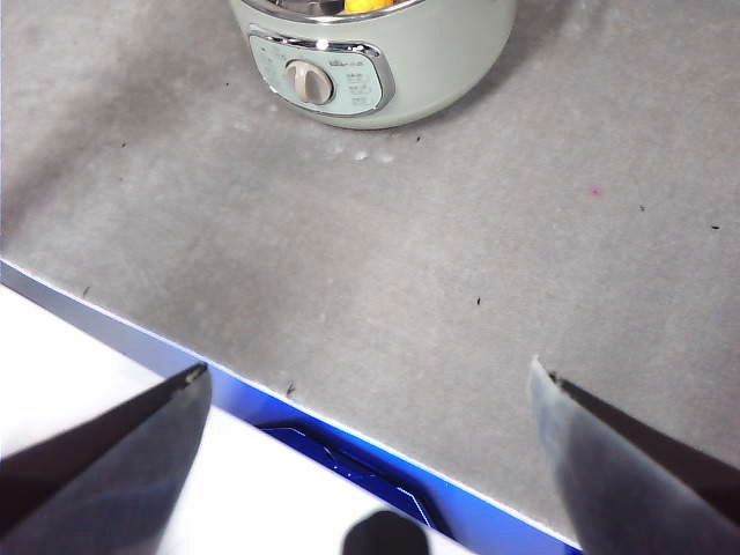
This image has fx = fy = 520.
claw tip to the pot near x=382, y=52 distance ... 0.32 metres
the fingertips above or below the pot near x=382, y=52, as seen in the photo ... below
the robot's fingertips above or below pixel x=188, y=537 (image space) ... above
